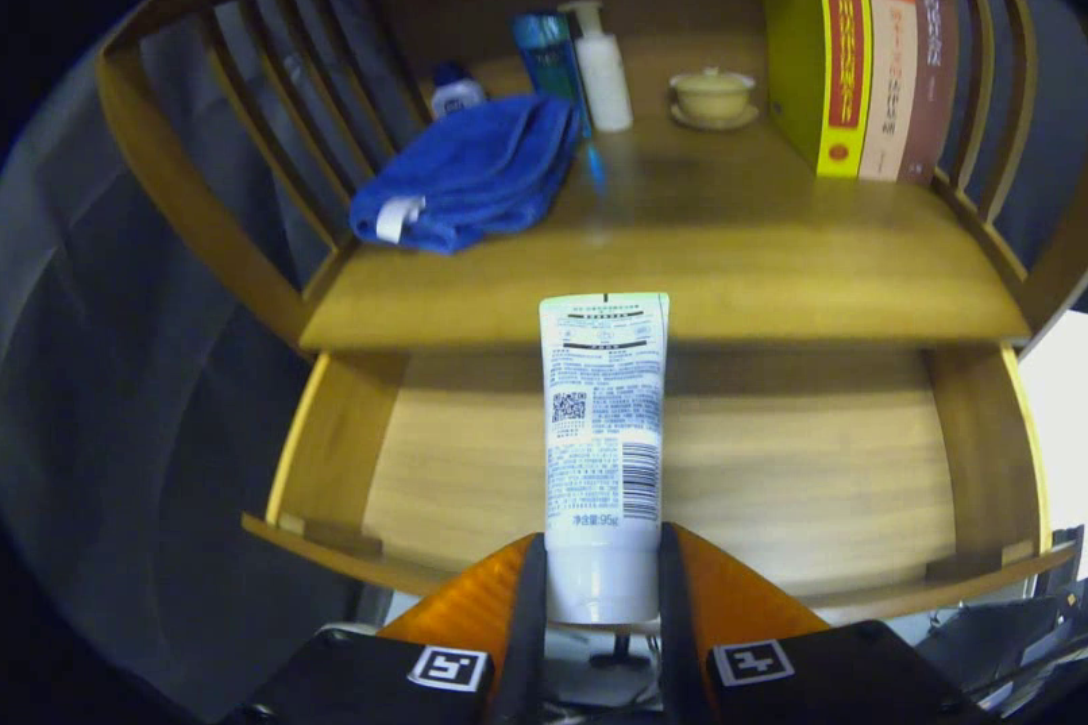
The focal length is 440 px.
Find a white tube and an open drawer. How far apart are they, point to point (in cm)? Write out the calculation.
White tube: pixel (602, 440), depth ~ 13.9 cm
Open drawer: pixel (807, 467), depth ~ 30.5 cm
Gap across the image ~ 16.9 cm
Depth gap = 30.5 - 13.9 = 16.6 cm
Straight-line distance = sqrt(gap across the image**2 + depth gap**2) = sqrt(16.9**2 + 16.6**2) = 23.7 cm
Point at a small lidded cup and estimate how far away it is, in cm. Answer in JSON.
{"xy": [713, 95], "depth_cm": 35.9}
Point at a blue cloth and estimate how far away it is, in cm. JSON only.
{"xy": [471, 178], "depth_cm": 30.9}
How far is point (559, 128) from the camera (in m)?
0.320
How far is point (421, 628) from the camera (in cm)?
7.8
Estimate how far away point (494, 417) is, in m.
0.384
